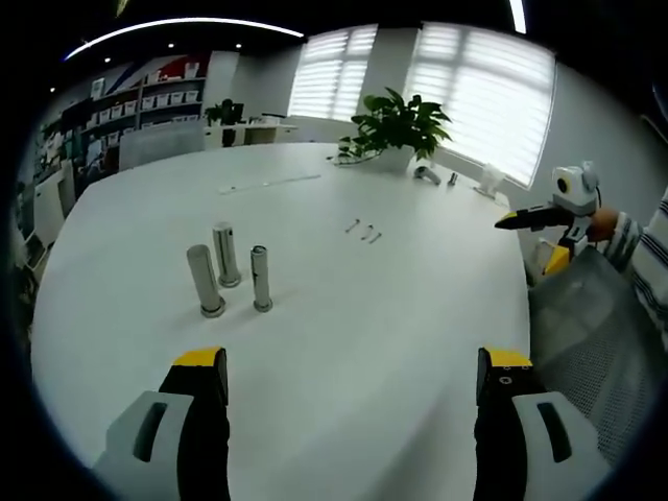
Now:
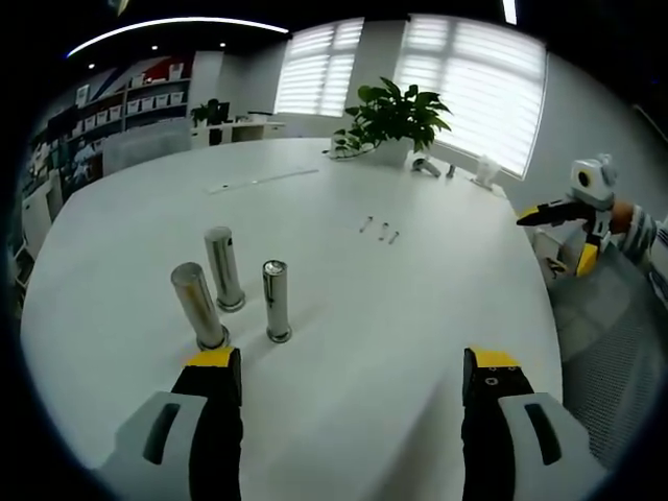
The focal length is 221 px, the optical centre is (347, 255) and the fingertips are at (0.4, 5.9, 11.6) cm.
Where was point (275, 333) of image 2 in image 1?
[259, 303]
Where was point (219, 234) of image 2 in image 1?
[223, 226]
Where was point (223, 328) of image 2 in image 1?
[221, 298]
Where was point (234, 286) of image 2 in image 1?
[232, 267]
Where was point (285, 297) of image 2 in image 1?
[267, 273]
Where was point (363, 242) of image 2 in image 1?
[349, 242]
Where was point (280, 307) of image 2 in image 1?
[262, 281]
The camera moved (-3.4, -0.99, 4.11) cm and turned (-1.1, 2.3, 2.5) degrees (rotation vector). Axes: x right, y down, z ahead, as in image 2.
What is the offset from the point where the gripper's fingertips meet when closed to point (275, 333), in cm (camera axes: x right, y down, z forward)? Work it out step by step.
Same point in image 1: (259, 303)
Lens distortion: small
Without the rotation = (259, 303) rotated by (1.1, -2.3, -2.5) degrees = (251, 303)
Disparity in y = 303 - 333 = -30 px
Pixels from centre = 303 - 255 = 48 px
Depth = (focal length × move down - pixels from centre × move ahead) / disparity = (221 × (-0.99) - 48 × 4.11) / (-30) = (-218.79 - 197.28) / (-30) = -416.07 / (-30) = 13.9 cm
Right of the camera ≈ -5.0 cm
Down from the camera ≈ 5.4 cm
From the fingertips = (right, down, depth) - fingertips = (-5.0, 5.4, 13.9) - (0.4, 5.9, 11.6) = (-5.4, -0.5, 2.3) cm
Would the fingertips close on that exact spot? no
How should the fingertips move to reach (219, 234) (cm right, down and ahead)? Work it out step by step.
Same point in image 1: (223, 226)
Lens distortion: too large to triangulate
Depth by eye ≈ 12.6 cm
Right of the camera ≈ -8.3 cm
Down from the camera ≈ -1.4 cm
From the fingertips = (right, down, depth) - fingertips = (-8.3, -1.4, 12.6) - (0.4, 5.9, 11.6) = (-8.7, -7.3, 1.0) cm
Would the fingertips close on that exact spot? no
